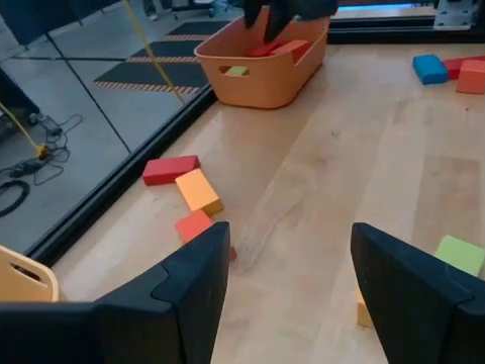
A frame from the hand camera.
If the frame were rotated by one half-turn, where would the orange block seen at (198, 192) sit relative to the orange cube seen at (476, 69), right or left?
right
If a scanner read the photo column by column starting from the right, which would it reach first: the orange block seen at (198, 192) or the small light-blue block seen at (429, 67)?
the small light-blue block
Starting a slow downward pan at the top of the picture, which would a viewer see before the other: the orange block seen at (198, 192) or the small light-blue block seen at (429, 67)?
the small light-blue block
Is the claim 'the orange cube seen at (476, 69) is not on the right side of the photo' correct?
no
